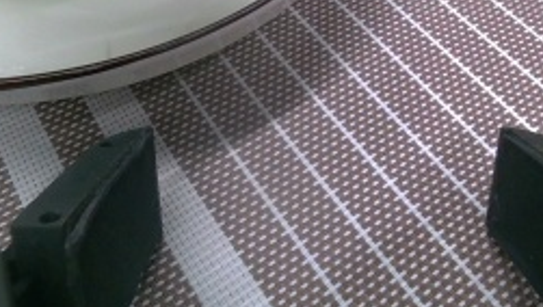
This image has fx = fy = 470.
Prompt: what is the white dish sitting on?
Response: a brown and white striped woven mat

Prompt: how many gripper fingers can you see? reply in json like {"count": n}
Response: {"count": 2}

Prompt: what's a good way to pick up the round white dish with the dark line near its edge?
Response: grip it gently by the rim

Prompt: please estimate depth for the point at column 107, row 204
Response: 7.0 centimeters.

